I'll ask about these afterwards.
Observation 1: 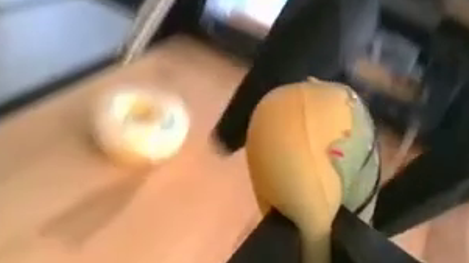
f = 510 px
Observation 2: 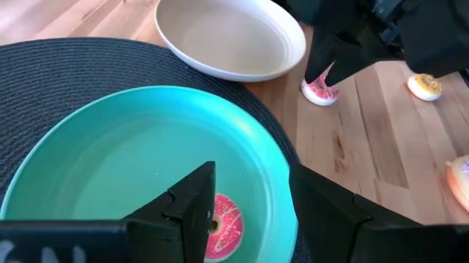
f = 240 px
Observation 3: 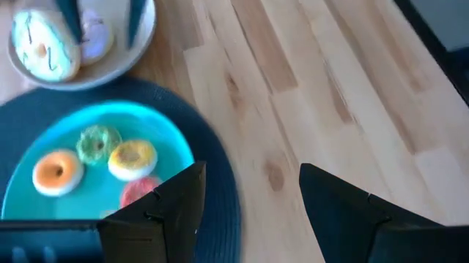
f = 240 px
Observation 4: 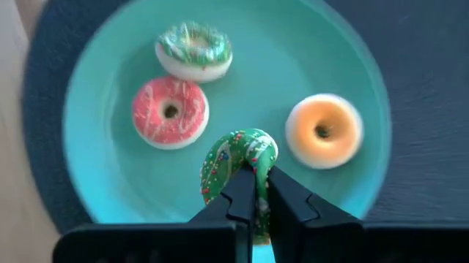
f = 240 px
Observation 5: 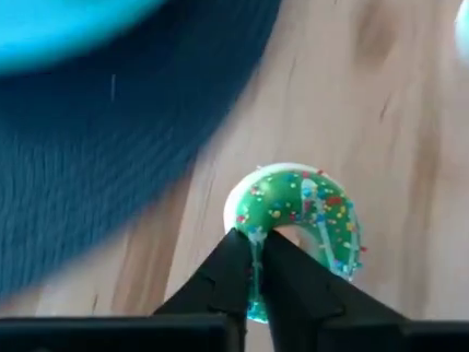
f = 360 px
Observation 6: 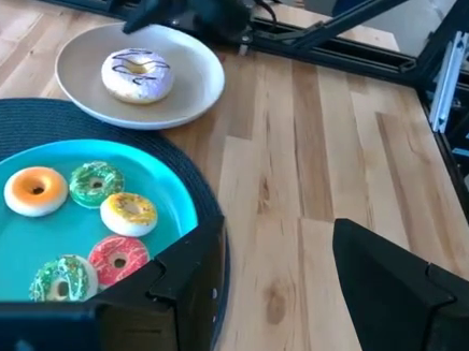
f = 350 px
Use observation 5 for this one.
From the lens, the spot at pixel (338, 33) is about 170 mm away.
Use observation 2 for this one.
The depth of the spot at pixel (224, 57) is 312 mm.
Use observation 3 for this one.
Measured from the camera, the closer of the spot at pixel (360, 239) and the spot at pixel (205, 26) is the spot at pixel (360, 239).
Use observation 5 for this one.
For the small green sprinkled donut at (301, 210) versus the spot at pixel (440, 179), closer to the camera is the small green sprinkled donut at (301, 210).
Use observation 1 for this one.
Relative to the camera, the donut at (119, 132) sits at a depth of 399 mm.
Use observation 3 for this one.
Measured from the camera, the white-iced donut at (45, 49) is 293 mm away.
